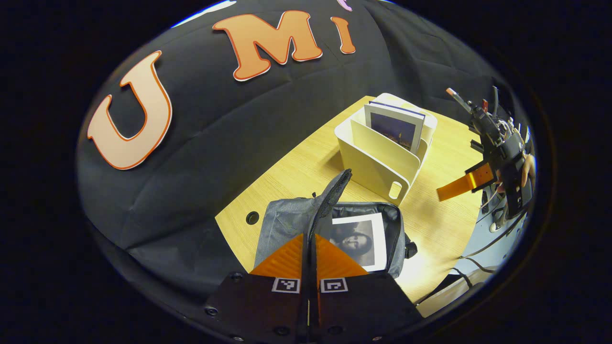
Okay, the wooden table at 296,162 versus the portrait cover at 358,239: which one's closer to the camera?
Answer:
The portrait cover.
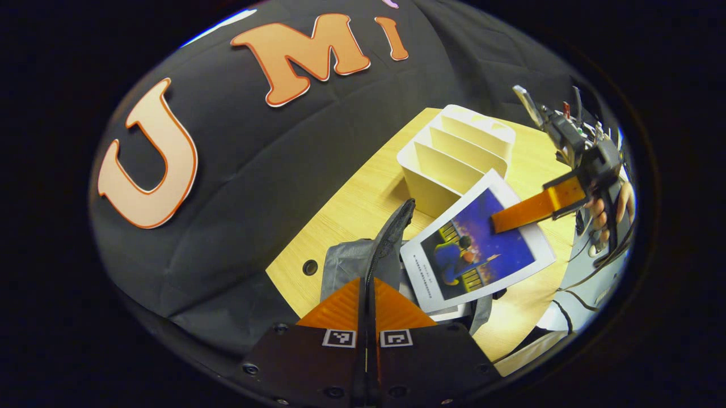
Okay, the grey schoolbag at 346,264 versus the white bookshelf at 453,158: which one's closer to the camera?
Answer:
The white bookshelf.
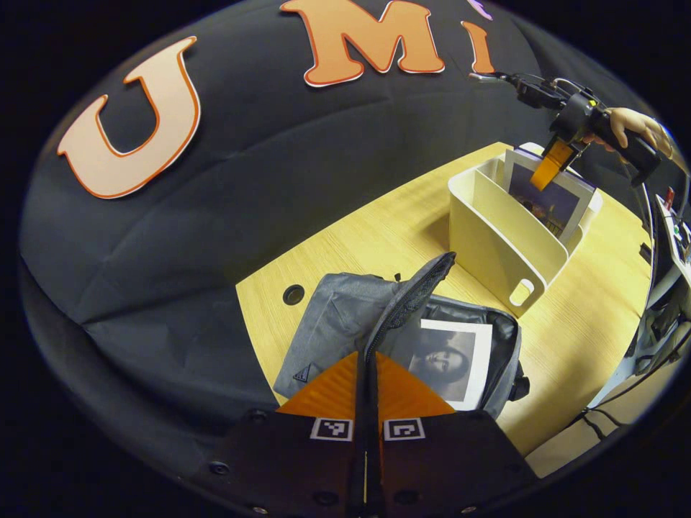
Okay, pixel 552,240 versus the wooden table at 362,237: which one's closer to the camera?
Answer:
Pixel 552,240.
